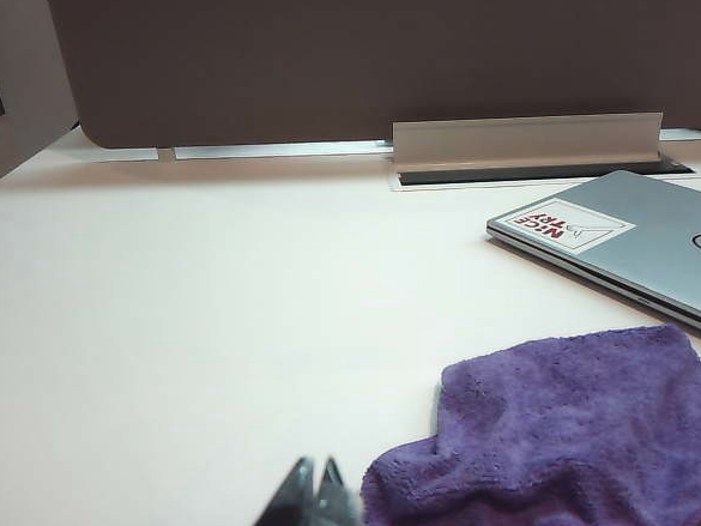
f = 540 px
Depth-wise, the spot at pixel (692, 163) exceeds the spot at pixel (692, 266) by 0.282 m.
